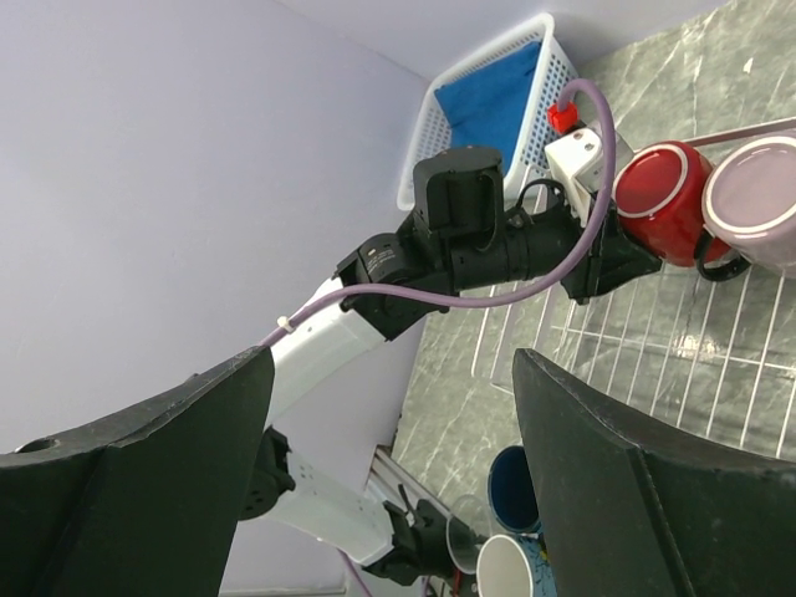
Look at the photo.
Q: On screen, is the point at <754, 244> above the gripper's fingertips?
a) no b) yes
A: b
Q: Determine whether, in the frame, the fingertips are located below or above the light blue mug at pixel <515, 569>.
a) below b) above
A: b
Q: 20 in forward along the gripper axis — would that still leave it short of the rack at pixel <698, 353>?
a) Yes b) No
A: b
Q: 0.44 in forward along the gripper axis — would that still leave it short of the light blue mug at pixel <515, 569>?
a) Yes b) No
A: a
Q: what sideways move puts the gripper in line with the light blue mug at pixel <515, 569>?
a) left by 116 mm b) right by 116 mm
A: b
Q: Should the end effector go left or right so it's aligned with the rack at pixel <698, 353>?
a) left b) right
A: b
